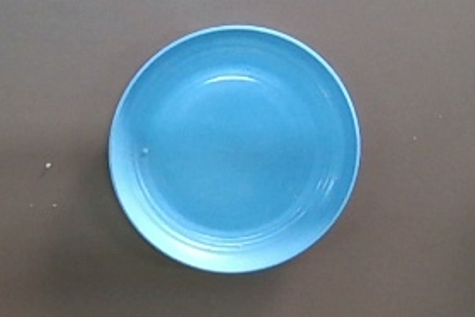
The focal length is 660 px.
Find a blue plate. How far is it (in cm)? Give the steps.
Pixel: (234, 130)
Edge pixels: (109, 149), (360, 149)
Apparent size = 360 - 109 = 251 px
Real size ≈ 19.7 cm
Distance = focal length · real size / apparent size = 660 · 19.7 / 251 = 51.8 cm
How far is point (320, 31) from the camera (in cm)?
52.4
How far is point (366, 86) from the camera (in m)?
0.536
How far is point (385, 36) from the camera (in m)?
0.527
